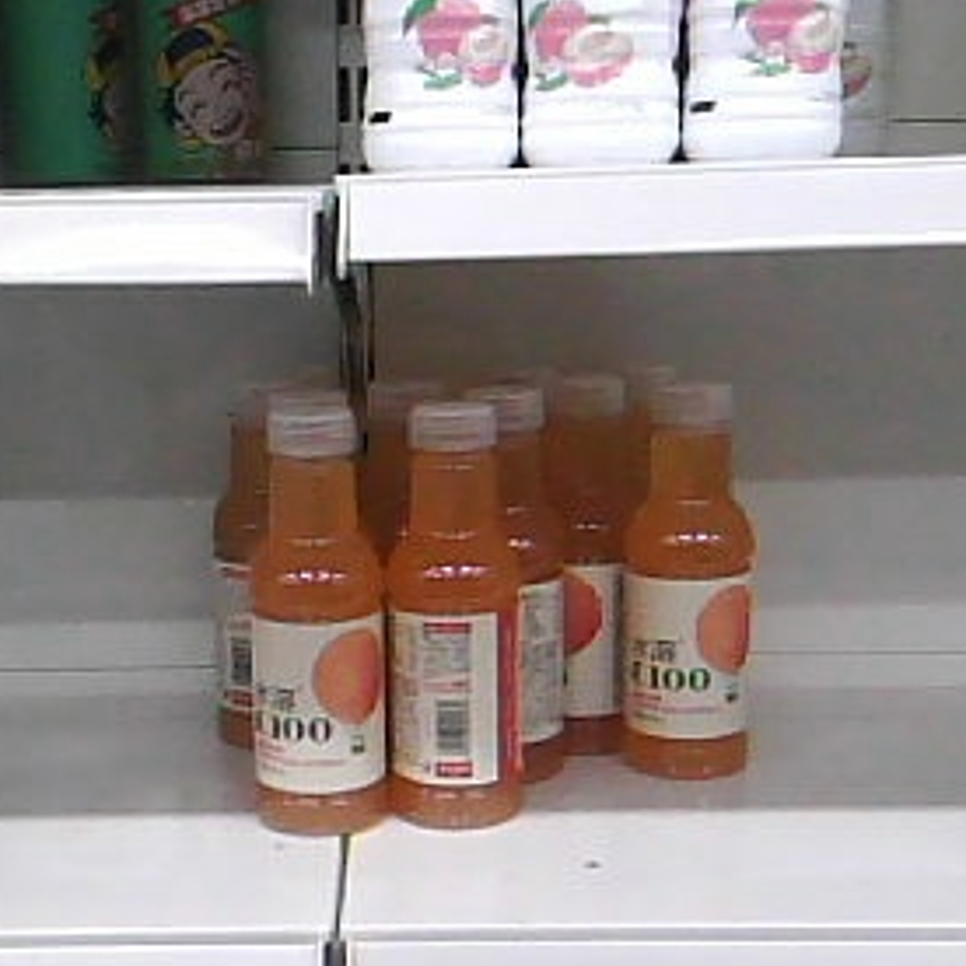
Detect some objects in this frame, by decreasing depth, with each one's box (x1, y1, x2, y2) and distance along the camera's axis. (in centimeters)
orange juice bottle: [546, 371, 637, 756], 88.5 cm
orange juice bottle: [360, 378, 444, 556], 85.3 cm
orange juice bottle: [623, 385, 756, 780], 84.3 cm
orange juice bottle: [466, 382, 567, 784], 83.1 cm
orange juice bottle: [385, 402, 522, 830], 78.4 cm
orange juice bottle: [252, 396, 385, 833], 78.1 cm

